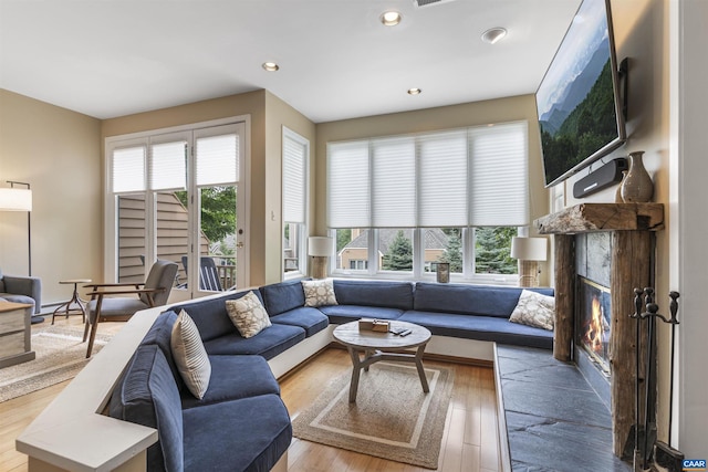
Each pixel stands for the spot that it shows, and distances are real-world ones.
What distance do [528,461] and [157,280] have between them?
12.3 feet

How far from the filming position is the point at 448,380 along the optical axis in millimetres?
2891

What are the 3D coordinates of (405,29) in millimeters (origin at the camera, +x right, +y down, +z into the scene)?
(424, -1706, 2633)

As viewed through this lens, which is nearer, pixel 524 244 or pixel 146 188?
pixel 524 244

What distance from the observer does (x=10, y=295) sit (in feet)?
12.0

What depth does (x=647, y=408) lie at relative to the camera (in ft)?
4.21

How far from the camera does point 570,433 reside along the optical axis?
5.15 ft

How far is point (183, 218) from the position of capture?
429 cm

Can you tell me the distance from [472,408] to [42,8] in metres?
4.50

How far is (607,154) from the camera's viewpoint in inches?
67.5

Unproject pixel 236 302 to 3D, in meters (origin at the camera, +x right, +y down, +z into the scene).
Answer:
(-1.06, 0.60, 2.88)

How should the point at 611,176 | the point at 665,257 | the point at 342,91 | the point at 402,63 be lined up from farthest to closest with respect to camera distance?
the point at 342,91
the point at 402,63
the point at 611,176
the point at 665,257

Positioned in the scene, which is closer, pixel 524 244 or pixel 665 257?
pixel 665 257

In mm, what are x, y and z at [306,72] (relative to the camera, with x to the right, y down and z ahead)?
(-490, -1708, 3330)

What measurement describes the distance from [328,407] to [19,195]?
432cm

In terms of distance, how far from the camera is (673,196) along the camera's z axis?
1215 mm

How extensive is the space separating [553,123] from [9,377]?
4775mm

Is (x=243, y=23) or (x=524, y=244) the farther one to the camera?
(x=524, y=244)

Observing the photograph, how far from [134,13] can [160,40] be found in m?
0.33

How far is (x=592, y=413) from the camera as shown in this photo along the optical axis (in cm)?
172

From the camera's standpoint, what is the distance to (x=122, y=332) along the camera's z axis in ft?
6.14

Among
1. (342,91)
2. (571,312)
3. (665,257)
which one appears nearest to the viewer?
(665,257)

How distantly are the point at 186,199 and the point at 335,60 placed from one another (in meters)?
2.64
